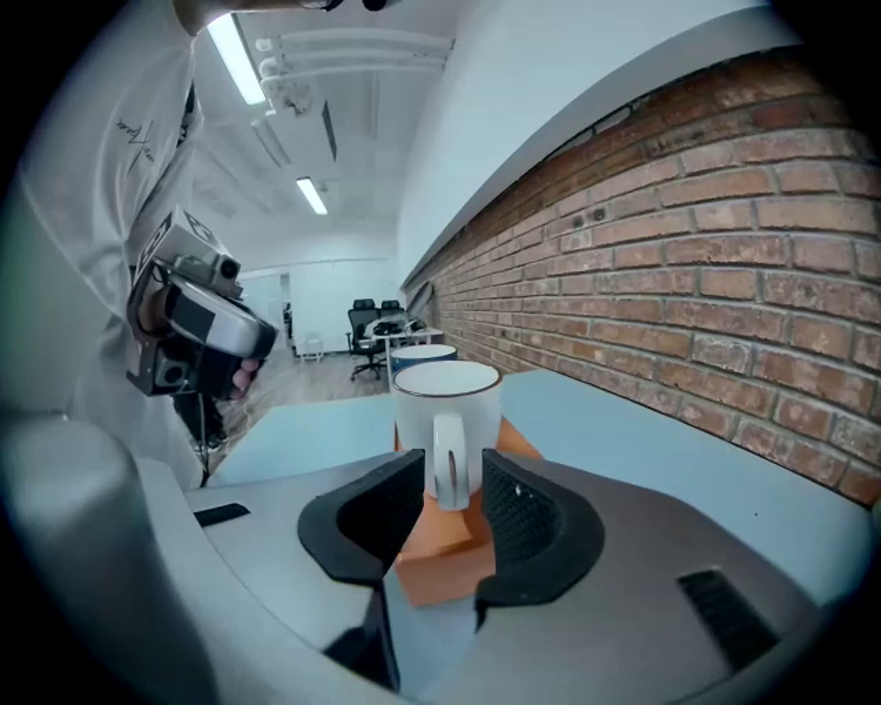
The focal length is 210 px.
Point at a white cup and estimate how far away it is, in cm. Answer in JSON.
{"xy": [448, 405], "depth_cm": 11.1}
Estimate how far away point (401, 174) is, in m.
2.534
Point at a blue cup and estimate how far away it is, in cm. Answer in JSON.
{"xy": [410, 355], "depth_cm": 21.6}
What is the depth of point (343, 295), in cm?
389.6
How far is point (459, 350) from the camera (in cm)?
140.9
